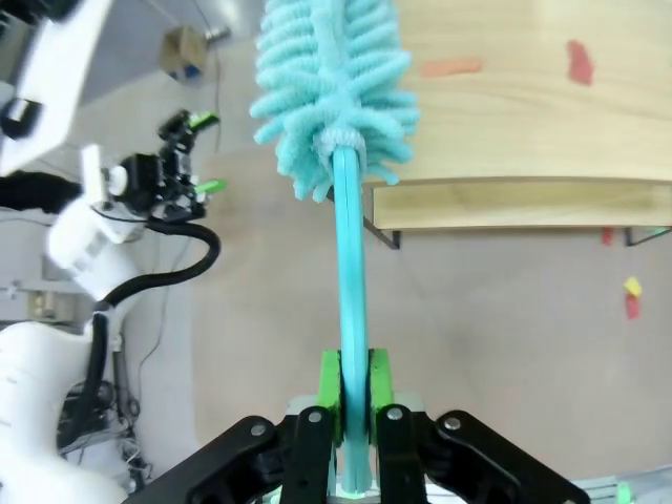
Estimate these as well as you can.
The distance from the camera to the teal duster near [334, 85] is 13.9 cm.
Comparing the point at [380, 436] with the point at [515, 47], the nearer to the camera is the point at [380, 436].
The point at [332, 162] has a depth from the camera of 14.6 cm.
From the viewpoint of this photo, the point at [623, 421] is 42.8 cm away.
Measured from the camera, the point at [369, 281] is 61.2 cm away.
In this image, the depth of the point at [582, 109] is roughly 21.6 cm.
The point at [23, 434] lies at roughly 29.3 cm from the camera.
